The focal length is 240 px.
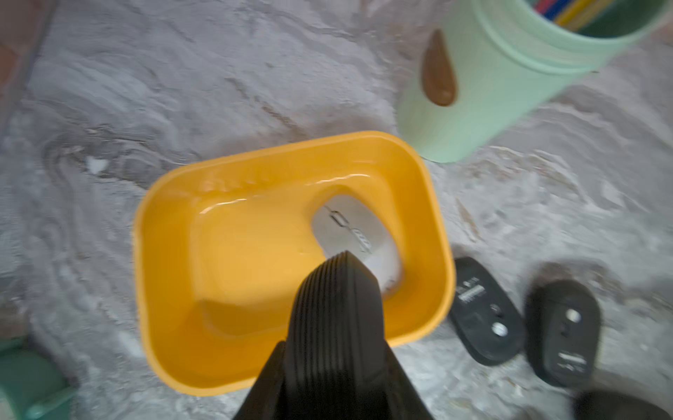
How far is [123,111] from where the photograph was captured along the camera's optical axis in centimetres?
25.9

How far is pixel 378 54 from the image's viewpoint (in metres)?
0.28

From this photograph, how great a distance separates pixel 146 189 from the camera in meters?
0.25

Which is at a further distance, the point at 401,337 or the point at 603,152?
the point at 603,152

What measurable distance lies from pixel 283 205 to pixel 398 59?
0.707 ft

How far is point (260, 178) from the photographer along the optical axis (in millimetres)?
233

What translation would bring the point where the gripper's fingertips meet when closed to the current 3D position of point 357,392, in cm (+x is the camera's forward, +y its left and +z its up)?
(-3.8, -0.6, 1.0)

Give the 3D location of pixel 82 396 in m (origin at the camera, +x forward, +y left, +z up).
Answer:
(0.219, 0.232, -0.159)

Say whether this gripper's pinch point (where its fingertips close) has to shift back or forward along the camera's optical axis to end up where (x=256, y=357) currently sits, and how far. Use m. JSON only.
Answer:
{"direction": "forward", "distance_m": 0.112}

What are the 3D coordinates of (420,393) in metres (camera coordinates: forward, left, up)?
(0.235, -0.090, -0.168)

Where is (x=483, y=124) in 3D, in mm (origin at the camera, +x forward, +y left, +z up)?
(187, -122, 67)

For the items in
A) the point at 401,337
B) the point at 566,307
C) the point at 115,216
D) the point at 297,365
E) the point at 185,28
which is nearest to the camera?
the point at 297,365

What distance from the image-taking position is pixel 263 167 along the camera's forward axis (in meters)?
0.21

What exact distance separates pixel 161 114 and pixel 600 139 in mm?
516

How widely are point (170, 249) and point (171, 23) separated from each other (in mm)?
251

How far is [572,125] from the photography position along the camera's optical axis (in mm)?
285

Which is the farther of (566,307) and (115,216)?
(115,216)

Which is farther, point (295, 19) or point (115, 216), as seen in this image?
point (295, 19)

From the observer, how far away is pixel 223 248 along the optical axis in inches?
9.49

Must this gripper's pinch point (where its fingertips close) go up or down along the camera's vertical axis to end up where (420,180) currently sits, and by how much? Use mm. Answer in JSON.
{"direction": "up", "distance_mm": 78}

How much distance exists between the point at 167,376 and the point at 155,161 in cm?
19.6

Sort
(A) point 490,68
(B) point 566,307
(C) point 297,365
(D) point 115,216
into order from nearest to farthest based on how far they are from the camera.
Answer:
(C) point 297,365 < (A) point 490,68 < (B) point 566,307 < (D) point 115,216

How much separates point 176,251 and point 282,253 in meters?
0.10

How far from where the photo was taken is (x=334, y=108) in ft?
0.89

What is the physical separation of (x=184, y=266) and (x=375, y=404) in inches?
9.03

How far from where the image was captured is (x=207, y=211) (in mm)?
246

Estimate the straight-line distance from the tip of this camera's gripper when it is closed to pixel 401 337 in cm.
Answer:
11.0
